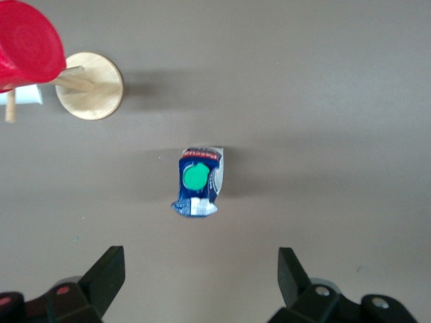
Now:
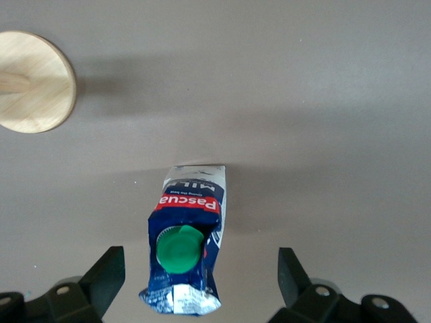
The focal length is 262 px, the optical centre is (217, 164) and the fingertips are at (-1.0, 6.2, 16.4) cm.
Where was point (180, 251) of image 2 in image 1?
[196, 176]
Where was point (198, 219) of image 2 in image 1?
[206, 162]
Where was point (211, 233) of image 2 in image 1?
[214, 171]
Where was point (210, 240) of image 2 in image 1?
[213, 179]
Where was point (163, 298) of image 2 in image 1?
[185, 206]
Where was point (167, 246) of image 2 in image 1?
[189, 175]
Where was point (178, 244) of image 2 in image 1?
[195, 173]
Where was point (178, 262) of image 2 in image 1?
[195, 183]
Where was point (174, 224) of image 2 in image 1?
[193, 163]
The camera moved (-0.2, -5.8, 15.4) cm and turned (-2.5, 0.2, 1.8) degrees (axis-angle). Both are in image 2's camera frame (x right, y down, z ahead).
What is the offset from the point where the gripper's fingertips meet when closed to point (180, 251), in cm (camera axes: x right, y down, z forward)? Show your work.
Same point in image 1: (196, 176)
Lens distortion: small
Corrected for the turn = (196, 176) rotated by (2.5, -0.2, -1.8) degrees = (195, 165)
Shift in y = 165 − 251 = -86 px
Pixels from centre = 165 − 164 = 1 px
Depth = (focal length × move down − pixels from centre × move ahead) ÷ shift = (262 × (-5.8) − 1 × 15.4) ÷ (-86) = (-1519.6 − 15.4) ÷ (-86) = -1535 ÷ (-86) = 17.8 cm
Right of the camera = (x − centre x) × depth ÷ focal length = (180 − 217) × 17.8 ÷ 262 = -2.5 cm
Down from the camera = (y − centre y) × depth ÷ focal length = (251 − 164) × 17.8 ÷ 262 = 5.9 cm
From the fingertips = (right, down, depth) − fingertips = (-2.5, 5.9, 17.8) − (-1.0, 6.2, 16.4) = (-1.5, -0.3, 1.4) cm
Between the fingers? maybe
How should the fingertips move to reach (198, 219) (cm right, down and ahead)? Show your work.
Same point in image 1: (206, 162)
Lens distortion: small
Corrected for the turn = (206, 162) rotated by (2.5, -0.2, -1.8) degrees = (205, 151)
Shift in y = 151 − 219 = -68 px
Pixels from centre = 151 − 164 = -13 px
Depth = (focal length × move down − pixels from centre × move ahead) ÷ shift = (262 × (-5.8) − (-13) × 15.4) ÷ (-68) = (-1519.6 − (-200.2)) ÷ (-68) = -1319.4 ÷ (-68) = 19.4 cm
Right of the camera = (x − centre x) × depth ÷ focal length = (198 − 217) × 19.4 ÷ 262 = -1.4 cm
Down from the camera = (y − centre y) × depth ÷ focal length = (219 − 164) × 19.4 ÷ 262 = 4.1 cm
From the fingertips = (right, down, depth) − fingertips = (-1.4, 4.1, 19.4) − (-1.0, 6.2, 16.4) = (-0.4, -2.1, 3.0) cm
Between the fingers? no
